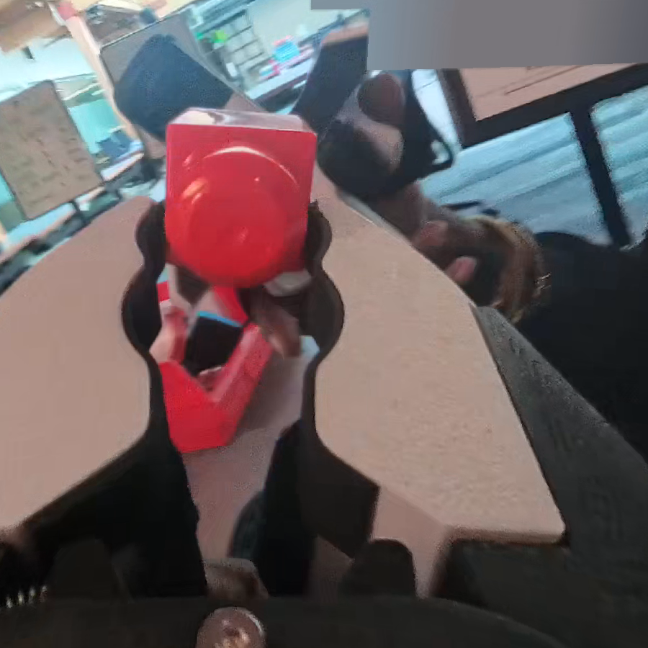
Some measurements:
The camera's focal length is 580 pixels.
Comparing the spot at pixel <323, 513> with the spot at pixel <626, 115>, the object at greater depth is the spot at pixel <626, 115>.
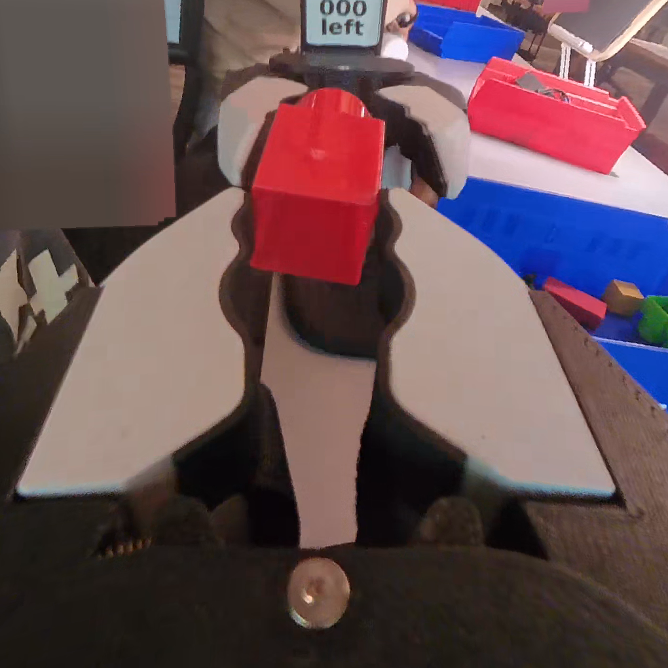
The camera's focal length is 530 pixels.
Comparing the spot at pixel <619, 373> with the spot at pixel <277, 236>, the object at greater depth is the spot at pixel <277, 236>.
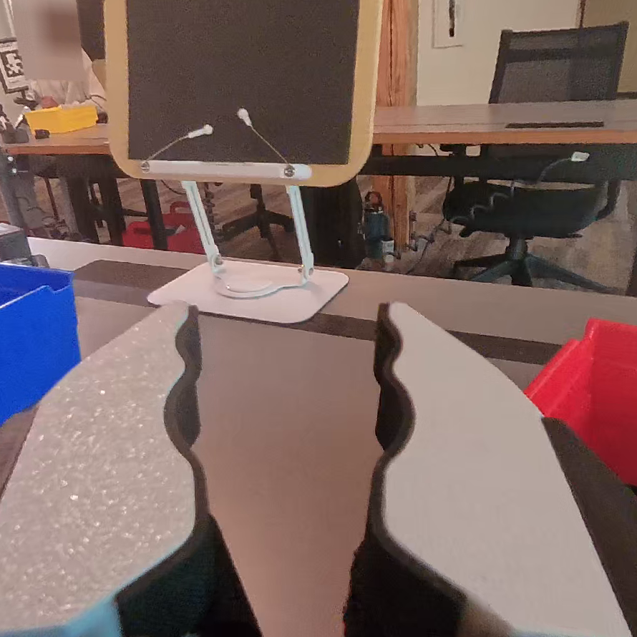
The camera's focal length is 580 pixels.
Comparing the spot at pixel <549, 94> with the spot at pixel <459, 435>, the object at greater depth is the spot at pixel <549, 94>.
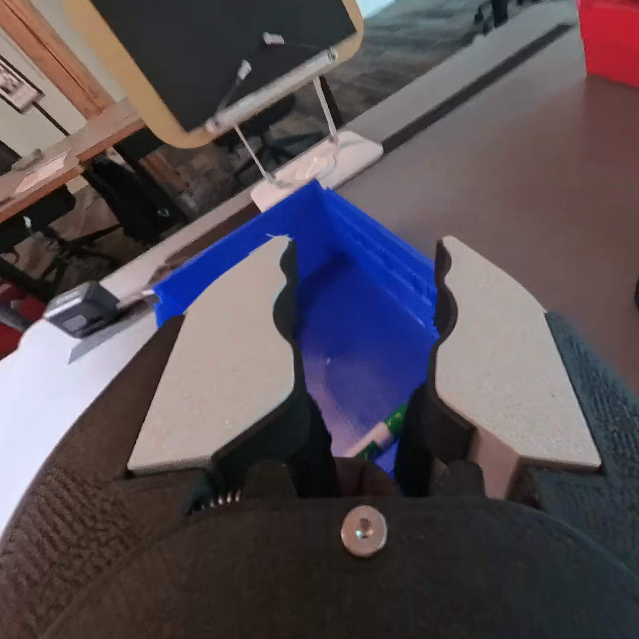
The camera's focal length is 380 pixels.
Comparing the spot at pixel <124, 261> with the spot at pixel <498, 627>, the object at greater depth is the spot at pixel <124, 261>.
